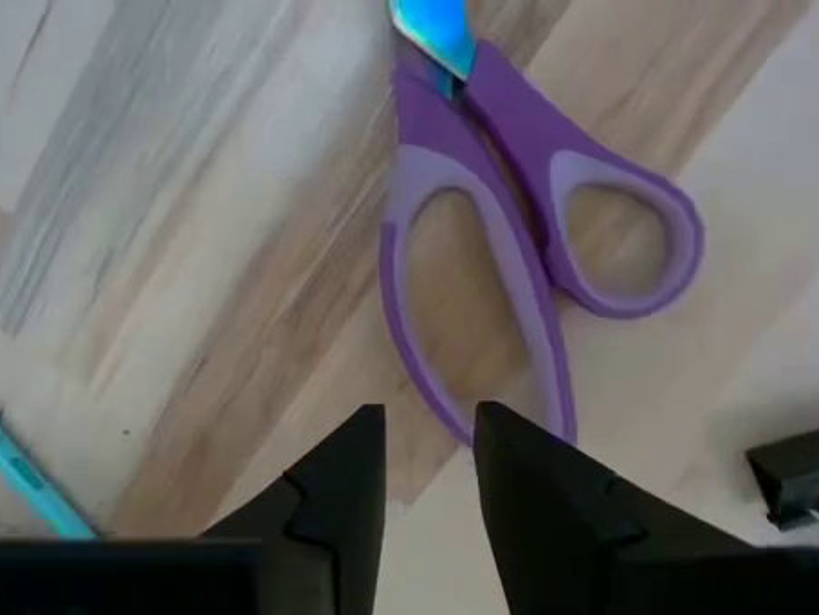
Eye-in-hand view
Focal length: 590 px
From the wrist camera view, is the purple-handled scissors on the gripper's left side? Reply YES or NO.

NO

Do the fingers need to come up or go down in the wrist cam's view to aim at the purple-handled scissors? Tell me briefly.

In the picture, up.

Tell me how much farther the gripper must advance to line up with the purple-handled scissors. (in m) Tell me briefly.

Something like 0.045 metres.

